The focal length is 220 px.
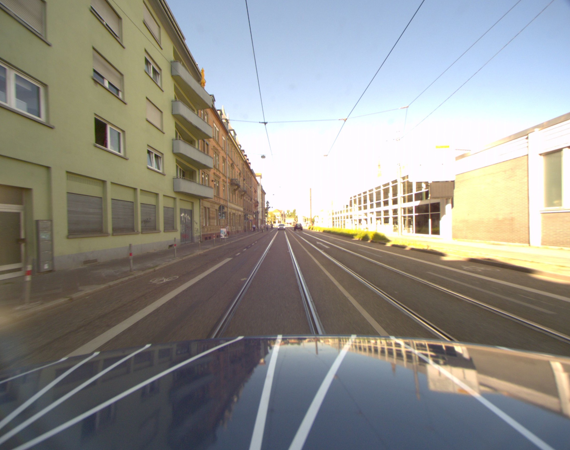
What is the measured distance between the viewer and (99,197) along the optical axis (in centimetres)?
925

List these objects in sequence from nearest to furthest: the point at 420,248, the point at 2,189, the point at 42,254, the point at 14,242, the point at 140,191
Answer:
the point at 2,189 → the point at 14,242 → the point at 42,254 → the point at 140,191 → the point at 420,248

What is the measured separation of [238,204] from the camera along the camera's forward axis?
37.3m

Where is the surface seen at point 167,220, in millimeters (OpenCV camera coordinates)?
(-8106, -279, 14746)

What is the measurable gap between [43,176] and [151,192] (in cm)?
564

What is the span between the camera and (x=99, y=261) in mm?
8914

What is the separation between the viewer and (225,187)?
97.8ft

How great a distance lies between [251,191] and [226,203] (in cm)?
2587

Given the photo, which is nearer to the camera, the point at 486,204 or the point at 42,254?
the point at 42,254

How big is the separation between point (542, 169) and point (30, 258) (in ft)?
68.6

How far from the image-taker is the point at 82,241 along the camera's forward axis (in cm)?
818

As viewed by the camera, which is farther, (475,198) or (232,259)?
(475,198)

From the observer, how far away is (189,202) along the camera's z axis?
18133 mm

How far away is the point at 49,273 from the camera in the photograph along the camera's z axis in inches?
277

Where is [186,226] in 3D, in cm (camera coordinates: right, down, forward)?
(-813, 12, 1769)

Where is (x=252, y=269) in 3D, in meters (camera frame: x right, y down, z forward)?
(-1.24, 1.68, 8.15)

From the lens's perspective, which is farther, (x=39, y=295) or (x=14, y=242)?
(x=14, y=242)

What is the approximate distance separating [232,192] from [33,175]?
2661cm

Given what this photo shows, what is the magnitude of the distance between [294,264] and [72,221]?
8641 millimetres

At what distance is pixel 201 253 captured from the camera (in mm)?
12717

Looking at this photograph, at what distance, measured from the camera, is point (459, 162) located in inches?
610

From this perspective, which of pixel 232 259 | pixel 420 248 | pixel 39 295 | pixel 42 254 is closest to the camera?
pixel 39 295

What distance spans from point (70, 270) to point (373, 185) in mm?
30158
